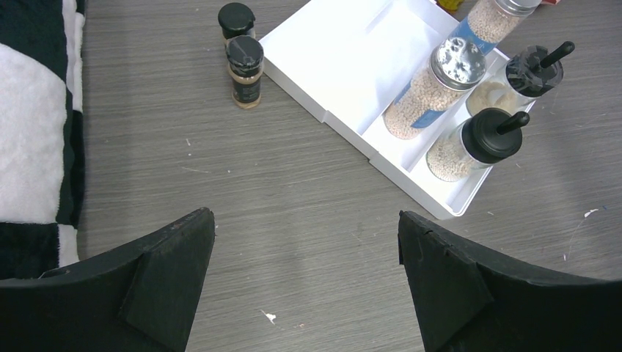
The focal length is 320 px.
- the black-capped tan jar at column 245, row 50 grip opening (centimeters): 3.9
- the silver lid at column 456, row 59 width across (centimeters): 5.3
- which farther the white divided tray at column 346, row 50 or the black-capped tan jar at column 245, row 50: white divided tray
